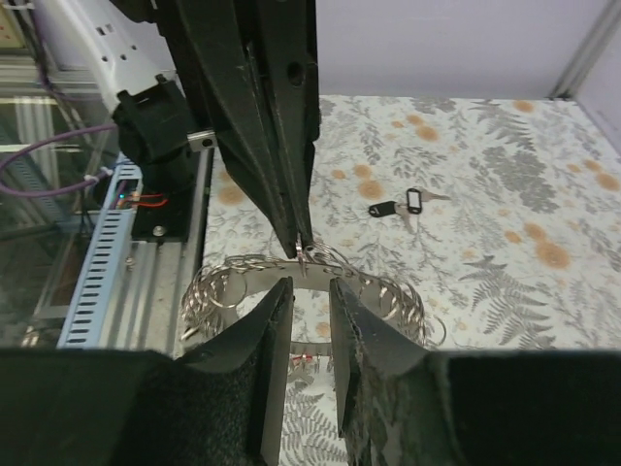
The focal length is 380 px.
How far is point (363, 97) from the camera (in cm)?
70.7
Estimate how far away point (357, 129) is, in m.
0.648
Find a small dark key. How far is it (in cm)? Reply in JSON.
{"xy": [382, 209], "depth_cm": 53.8}
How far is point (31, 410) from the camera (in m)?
0.031
